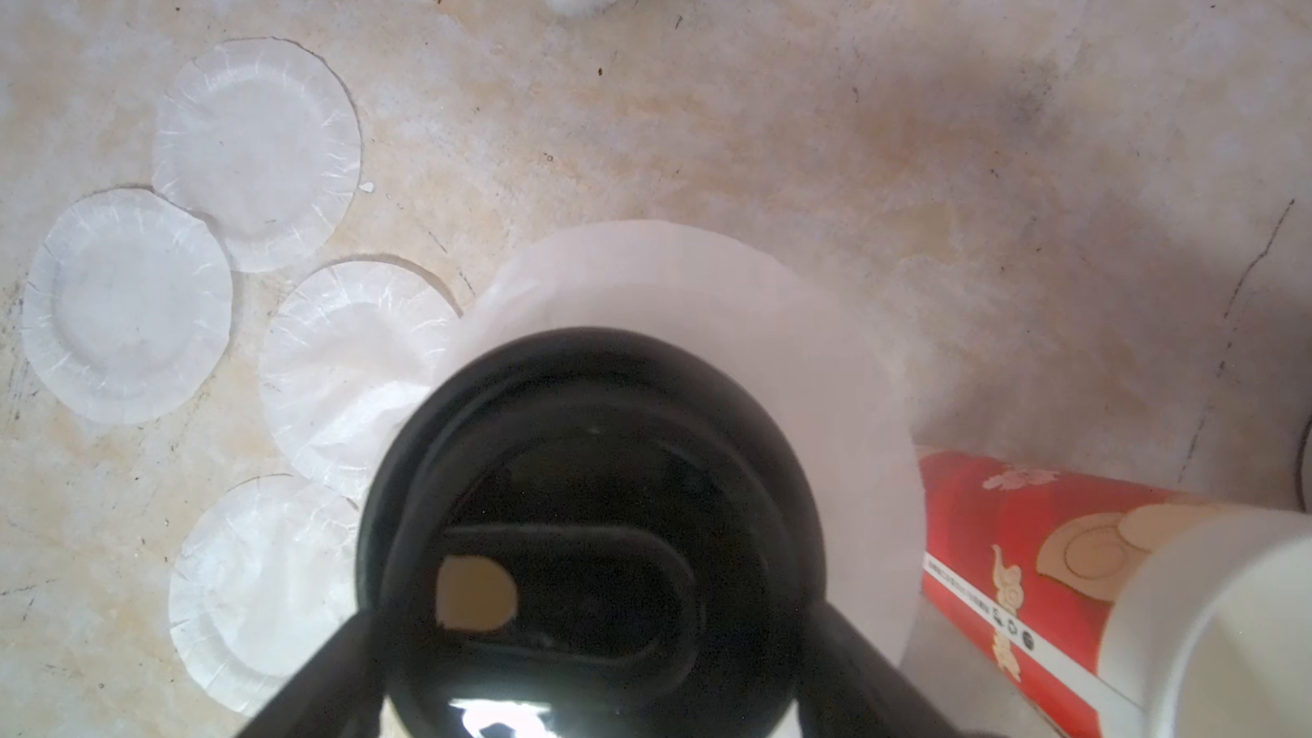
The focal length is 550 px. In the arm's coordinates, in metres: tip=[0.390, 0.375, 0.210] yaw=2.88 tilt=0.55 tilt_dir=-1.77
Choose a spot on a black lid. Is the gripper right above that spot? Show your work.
Black lid: pixel (592, 463)
Spot straight below the gripper: (588, 656)
Error right in the picture: about 0.000 m
Error up in the picture: about 0.032 m
Picture right, in the arm's axes = (cos(yaw), sin(yaw)) = (cos(2.88), sin(2.88)) = (-0.966, 0.259)
Picture up, in the arm's axes = (-sin(yaw), cos(yaw)) = (-0.259, -0.966)
Move = error right * picture right + error up * picture up = 0.000 * (-0.966, 0.259) + 0.032 * (-0.259, -0.966) = (-0.008, -0.031) m
Goal = tip + move = (0.390, 0.375) + (-0.008, -0.031) = (0.382, 0.344) m
Length of the move = sqrt((-0.008)^2 + (-0.031)^2) = 0.032 m
Lined up (within 0.02 m)? 0.032 >= 0.02, so no
